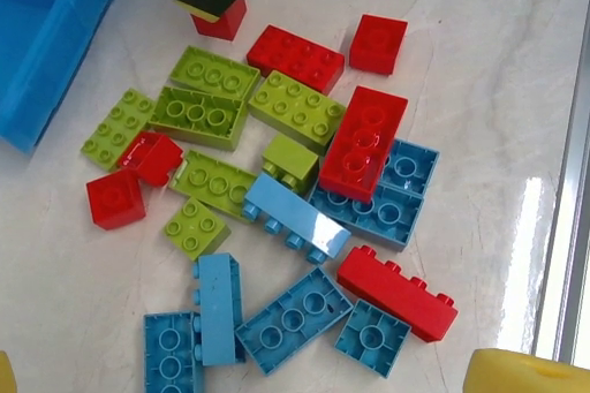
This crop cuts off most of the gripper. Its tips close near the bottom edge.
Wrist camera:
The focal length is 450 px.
Please check if the fingers are aligned to the lime green square brick seen at (194, 229) within 30 millimeters. Reply YES or NO.
NO
Tell me whether the jaws would still fall short of the light blue brick seen at (312, 304) once pushed 200 millimeters along their axis. Reply YES or NO.
NO
How much more must the gripper move forward for its fingers to be level with the lime green square brick seen at (194, 229) (mm)?
188 millimeters
